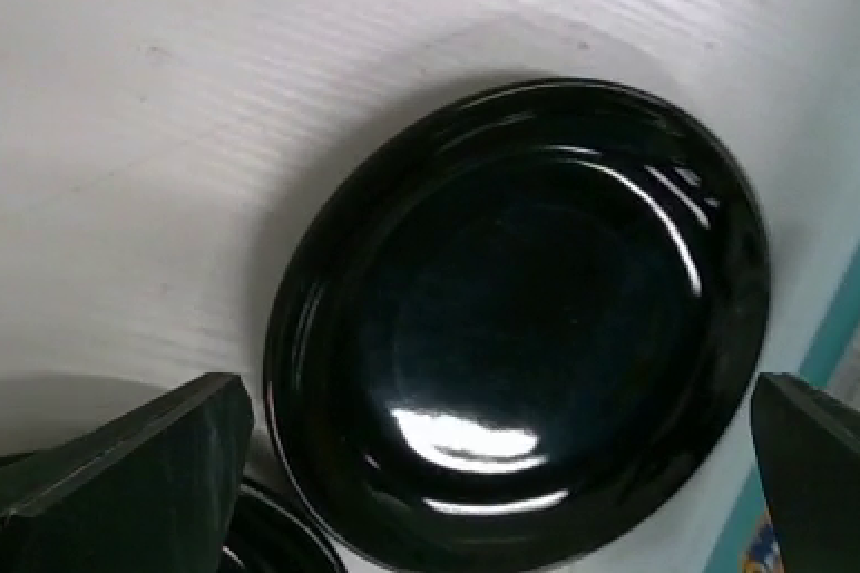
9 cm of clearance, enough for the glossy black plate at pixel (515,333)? No
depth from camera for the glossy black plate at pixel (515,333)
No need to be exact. Approximately 0.24 m
